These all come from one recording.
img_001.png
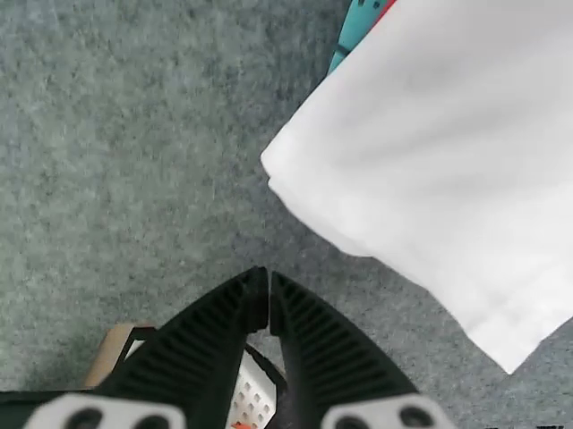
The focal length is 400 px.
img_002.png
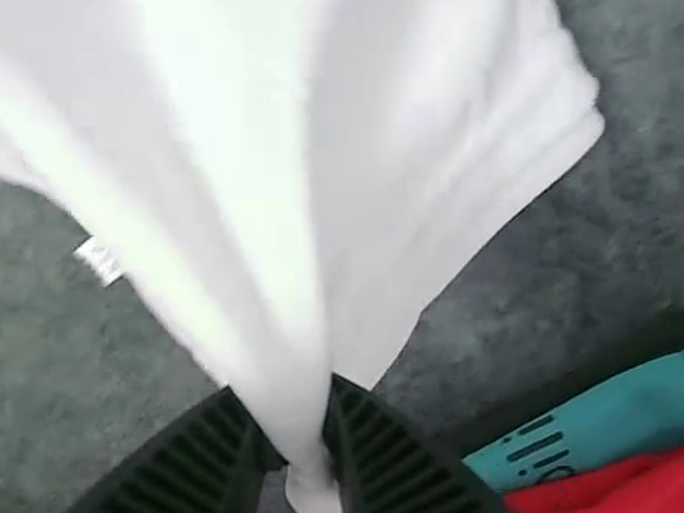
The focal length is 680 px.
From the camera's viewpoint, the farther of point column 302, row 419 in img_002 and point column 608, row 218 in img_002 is point column 608, row 218 in img_002.
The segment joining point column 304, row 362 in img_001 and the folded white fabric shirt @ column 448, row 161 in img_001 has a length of 10.4 cm.
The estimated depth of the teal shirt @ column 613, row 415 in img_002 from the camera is 20.3 cm.
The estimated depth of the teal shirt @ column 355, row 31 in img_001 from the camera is 16.5 cm.
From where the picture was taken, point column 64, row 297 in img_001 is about 24.5 cm away.
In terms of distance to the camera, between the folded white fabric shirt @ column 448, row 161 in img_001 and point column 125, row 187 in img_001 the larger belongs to point column 125, row 187 in img_001.
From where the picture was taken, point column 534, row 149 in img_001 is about 15.6 cm away.
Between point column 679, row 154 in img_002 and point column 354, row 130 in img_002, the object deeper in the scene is point column 679, row 154 in img_002.
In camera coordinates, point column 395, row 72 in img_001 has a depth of 14.5 cm.
